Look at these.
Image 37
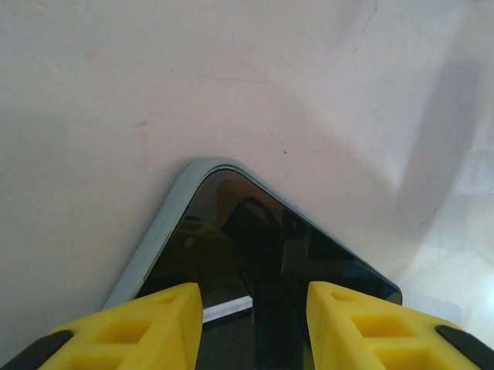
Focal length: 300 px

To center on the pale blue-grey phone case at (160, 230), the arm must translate left.
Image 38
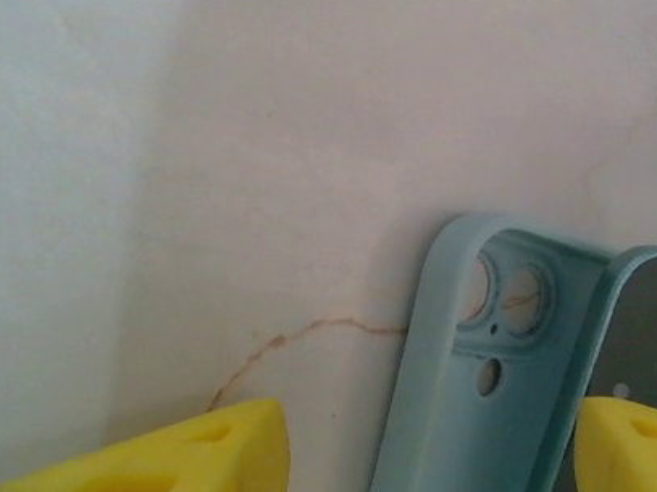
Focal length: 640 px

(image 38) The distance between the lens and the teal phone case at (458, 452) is twelve centimetres.
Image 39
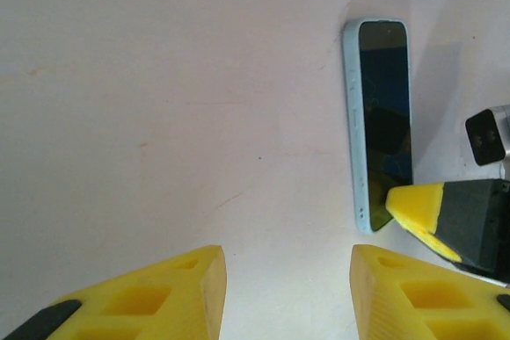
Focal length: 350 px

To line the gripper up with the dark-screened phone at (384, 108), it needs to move seven centimetres right.
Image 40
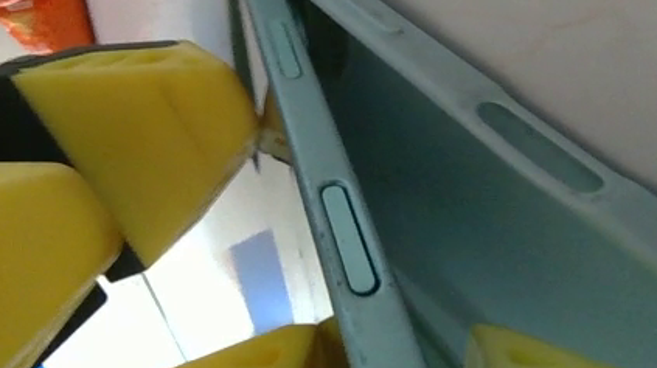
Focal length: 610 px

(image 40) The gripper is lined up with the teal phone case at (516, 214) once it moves two centimetres right and one centimetre up.
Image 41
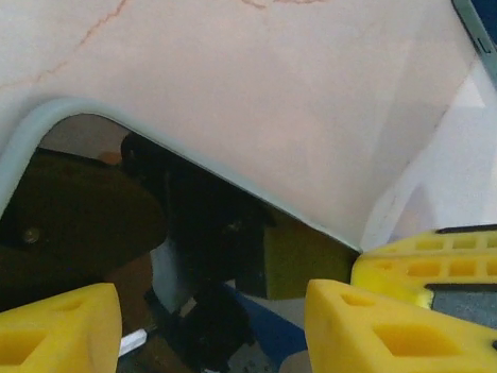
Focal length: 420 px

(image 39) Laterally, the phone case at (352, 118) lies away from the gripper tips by four centimetres right.
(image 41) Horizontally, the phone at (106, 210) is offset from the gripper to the left.
